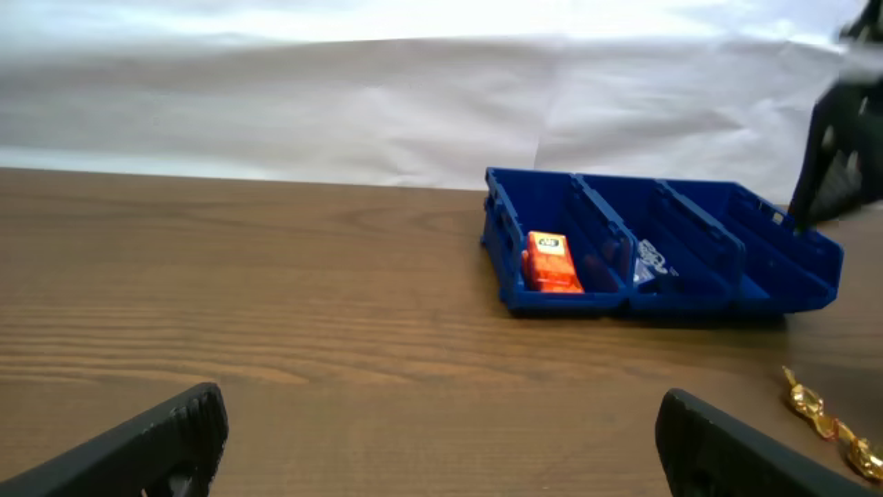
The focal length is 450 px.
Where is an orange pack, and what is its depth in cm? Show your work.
Pixel: (549, 274)
Edge pixels: (523, 262), (573, 262)
Span in the image = 573 - 523 = 50 px
Physical span ~ 4.4 cm
Depth = focal length * physical span / span in the image = 450 * 4.4 / 50 = 39.6 cm
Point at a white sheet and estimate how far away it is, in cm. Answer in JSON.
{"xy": [378, 91], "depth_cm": 55.4}
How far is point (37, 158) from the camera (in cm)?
57.2
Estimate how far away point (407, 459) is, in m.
0.271
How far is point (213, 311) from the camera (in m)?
0.372
